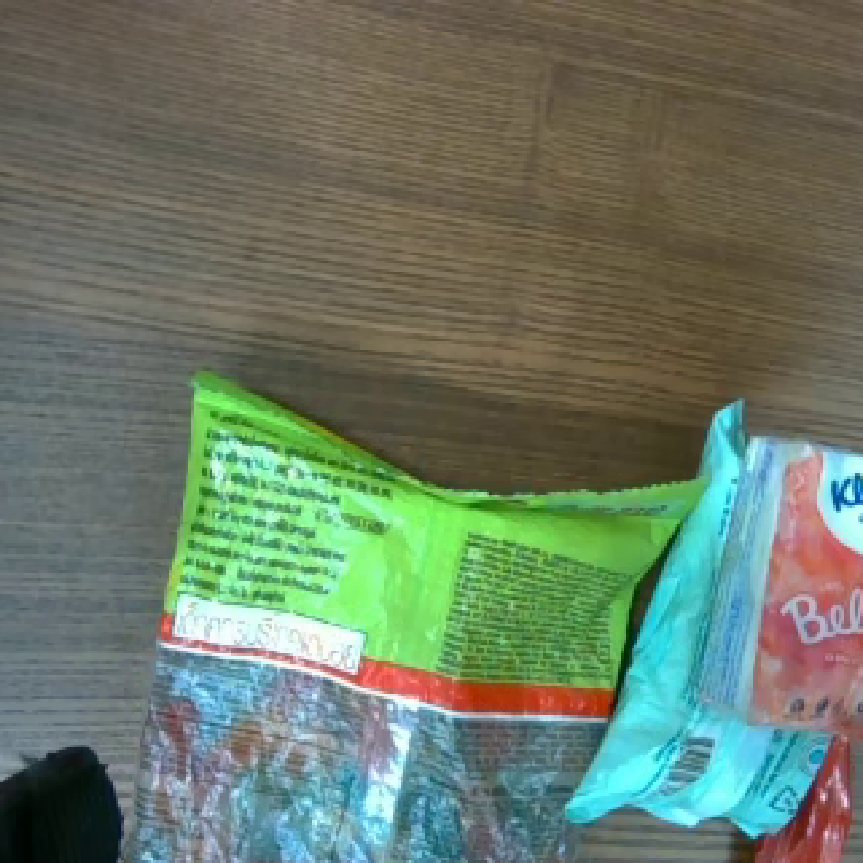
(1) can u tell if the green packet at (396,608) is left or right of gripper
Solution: left
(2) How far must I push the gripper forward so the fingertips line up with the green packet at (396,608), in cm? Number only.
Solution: 12.2
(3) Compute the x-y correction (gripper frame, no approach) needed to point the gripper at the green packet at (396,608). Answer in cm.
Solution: left by 4.2, down by 5.8
